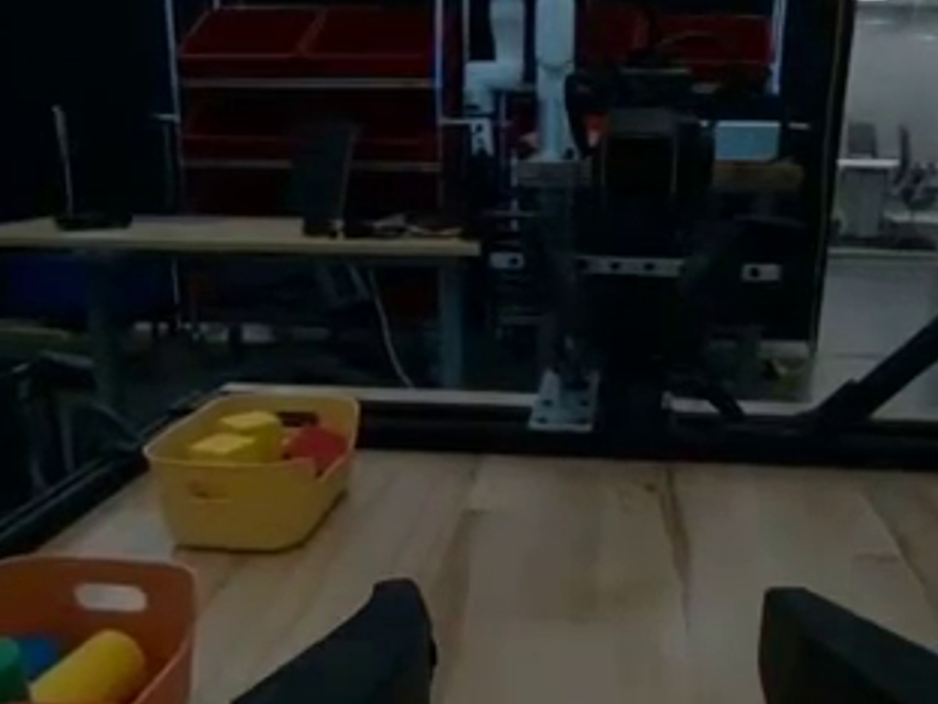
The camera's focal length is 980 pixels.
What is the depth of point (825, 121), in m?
3.633
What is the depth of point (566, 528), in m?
0.627
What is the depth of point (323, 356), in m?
3.557
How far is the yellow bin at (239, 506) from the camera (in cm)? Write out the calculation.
True span ≈ 12.3 cm
Edge pixels: (151, 472), (350, 472)
Span in pixels = 350 - 151 = 199 px
Depth = focal length × true span / span in pixels = 980 × 12.3 / 199 = 60.6 cm
